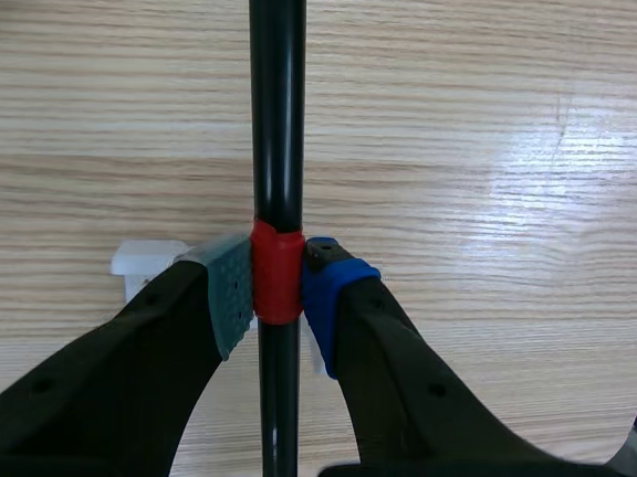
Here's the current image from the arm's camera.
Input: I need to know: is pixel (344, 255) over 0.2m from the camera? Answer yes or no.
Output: No.
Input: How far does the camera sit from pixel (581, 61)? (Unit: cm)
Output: Roughly 19.2cm from the viewpoint.
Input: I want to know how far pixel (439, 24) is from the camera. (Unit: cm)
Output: It's roughly 17.7cm from the lens.
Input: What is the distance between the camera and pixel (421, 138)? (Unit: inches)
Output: It's about 7.6in away.
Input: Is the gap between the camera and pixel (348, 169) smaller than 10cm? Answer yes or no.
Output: No.
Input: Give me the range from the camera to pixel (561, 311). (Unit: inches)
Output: Somewhere near 9.5in.
